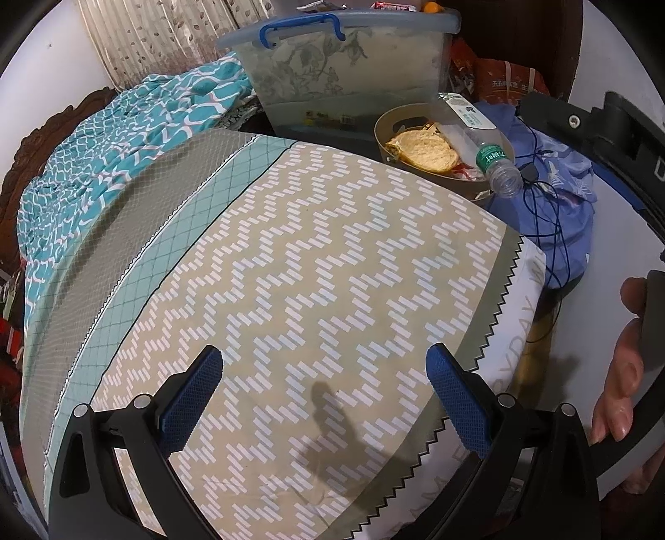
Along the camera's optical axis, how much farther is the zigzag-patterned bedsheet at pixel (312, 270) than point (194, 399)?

0.136 metres.

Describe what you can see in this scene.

A bed or similar surface is covered with patterned fabric, with a bunched-up patterned cloth at the far left. Beyond it are a clear plastic storage bin and a round container holding a plastic bottle and other items, with a blue bag and dark cables beside it. Two black gripper jaws with blue pads are in the foreground, and part of a hand shows at the right.

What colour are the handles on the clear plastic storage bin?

Blue

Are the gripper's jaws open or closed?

The gripper is open, with a wide gap between its two jaws.

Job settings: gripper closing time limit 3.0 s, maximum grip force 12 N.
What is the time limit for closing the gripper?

3.0 s

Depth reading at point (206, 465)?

0.148 metres.

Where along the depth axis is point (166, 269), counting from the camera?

0.252 metres.

